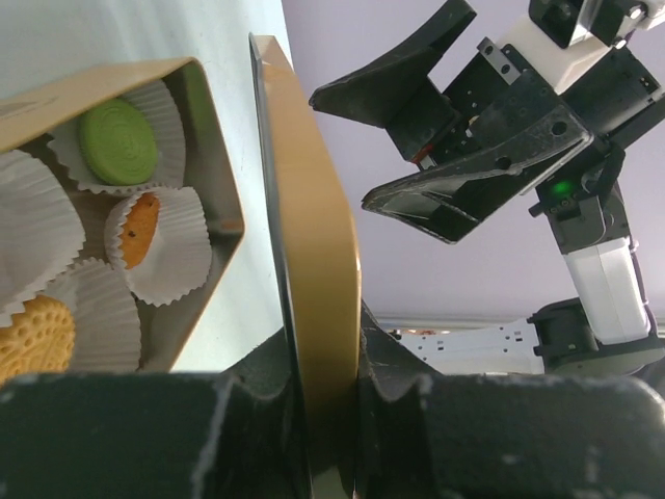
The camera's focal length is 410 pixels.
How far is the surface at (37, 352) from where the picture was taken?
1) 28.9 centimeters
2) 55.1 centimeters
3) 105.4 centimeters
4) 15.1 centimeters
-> 4
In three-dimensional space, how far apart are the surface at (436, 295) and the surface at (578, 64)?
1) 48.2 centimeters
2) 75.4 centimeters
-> 2
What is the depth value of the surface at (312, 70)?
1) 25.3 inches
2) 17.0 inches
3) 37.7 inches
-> 1
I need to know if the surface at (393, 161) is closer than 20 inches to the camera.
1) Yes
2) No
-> 2
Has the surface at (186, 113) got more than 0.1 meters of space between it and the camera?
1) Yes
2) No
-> 1
